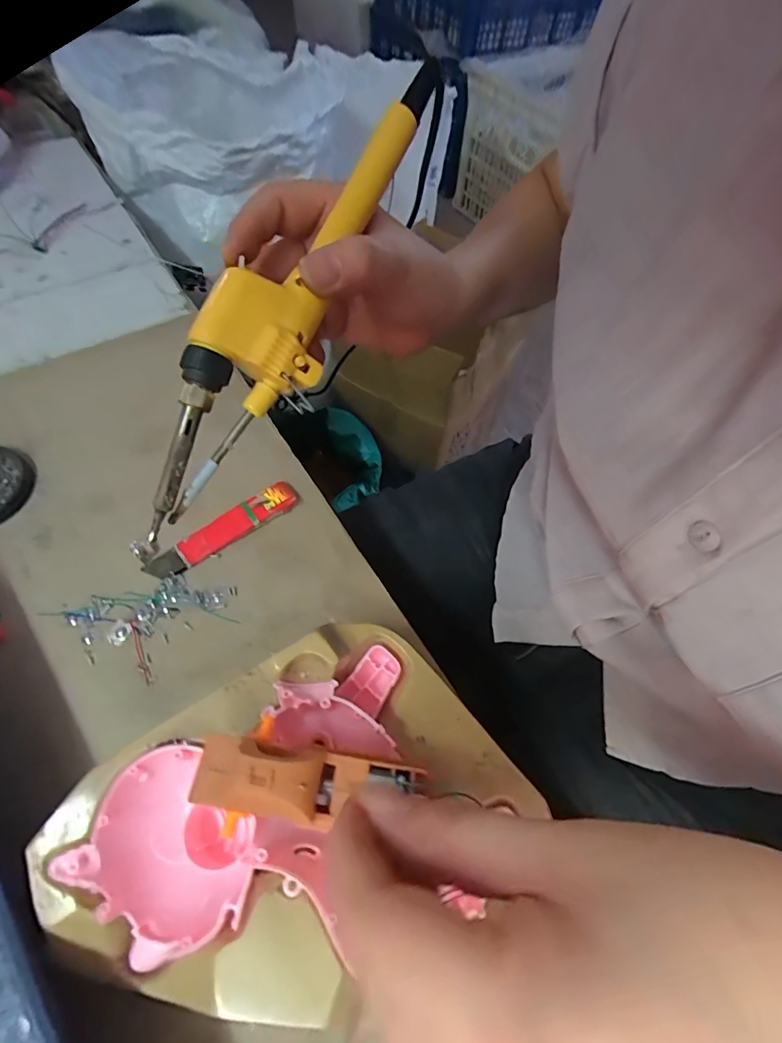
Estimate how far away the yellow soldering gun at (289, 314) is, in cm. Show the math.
Edges: (434, 60), (153, 550)
Real span ≈ 23.7 cm
Span in the image = √((434 - 153)² + (550 - 60)²) = 565 px
Focal length ≈ 460 px
Depth = focal length × real span / span in the image = 460 × 23.7 / 565 = 19.3 cm
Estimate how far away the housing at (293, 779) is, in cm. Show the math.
Edges: (203, 748), (426, 776)
Real span ≈ 8.3 cm
Span in the image = √((426 - 203)² + (776 - 748)²) = 225 px
Depth = focal length × real span / span in the image = 460 × 8.3 / 225 = 17.0 cm
